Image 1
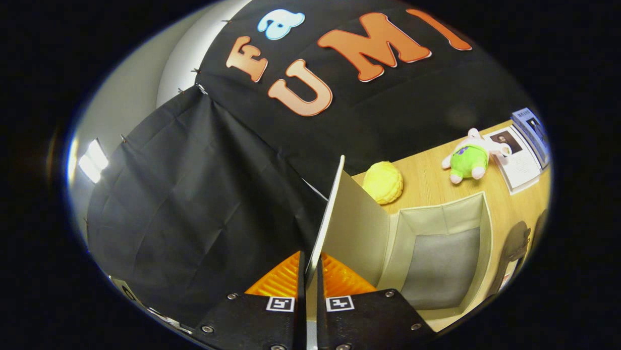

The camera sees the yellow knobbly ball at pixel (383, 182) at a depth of 514 mm.
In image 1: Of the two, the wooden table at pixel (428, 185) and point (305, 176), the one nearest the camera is the wooden table at pixel (428, 185).
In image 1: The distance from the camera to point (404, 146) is 675 mm.
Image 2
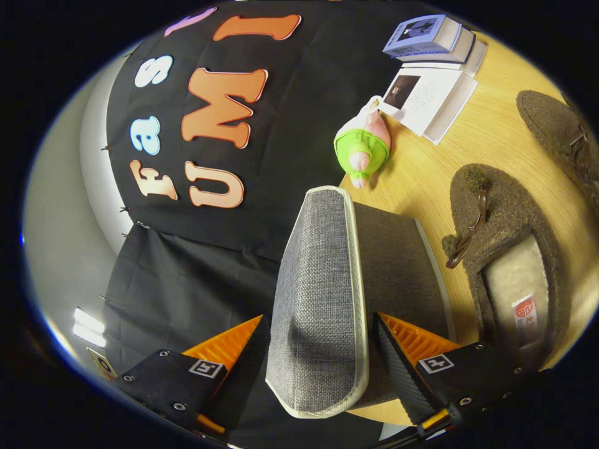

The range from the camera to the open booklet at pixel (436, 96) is 189 mm.
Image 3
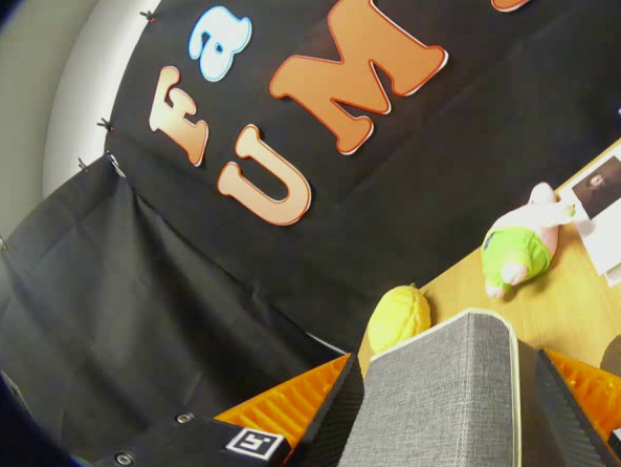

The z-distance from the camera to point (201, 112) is 1000 mm.
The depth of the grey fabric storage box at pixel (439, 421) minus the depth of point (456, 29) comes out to -305 mm.
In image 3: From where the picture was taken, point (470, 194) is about 735 mm away.
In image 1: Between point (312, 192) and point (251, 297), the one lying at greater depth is point (312, 192).
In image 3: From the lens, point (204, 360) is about 1046 mm away.
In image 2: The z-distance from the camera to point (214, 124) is 648 mm.
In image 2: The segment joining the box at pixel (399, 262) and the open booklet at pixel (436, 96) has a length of 280 mm.
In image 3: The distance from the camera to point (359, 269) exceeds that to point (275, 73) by 228 mm.
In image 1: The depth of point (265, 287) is 79 mm.
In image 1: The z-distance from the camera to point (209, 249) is 672 mm.
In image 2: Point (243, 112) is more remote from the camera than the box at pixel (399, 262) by 416 mm.
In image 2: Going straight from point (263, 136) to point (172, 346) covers 1304 mm.
